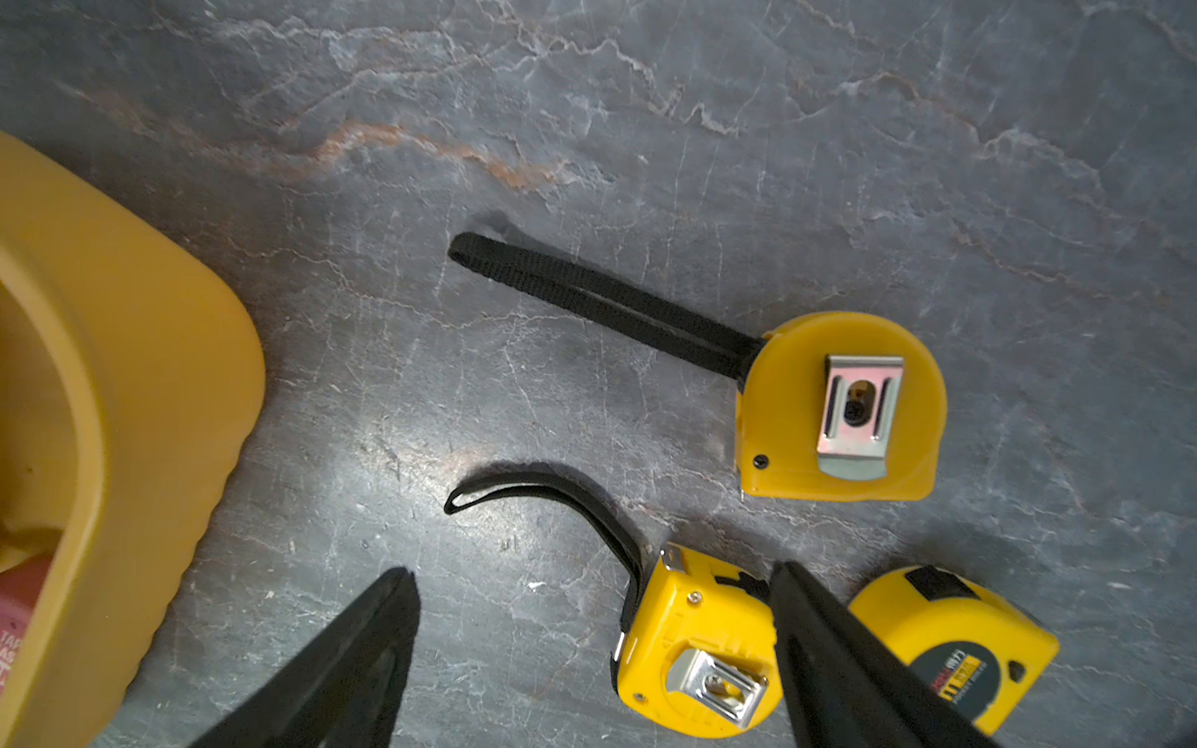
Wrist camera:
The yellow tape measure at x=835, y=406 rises 33 millimeters from the tabletop.
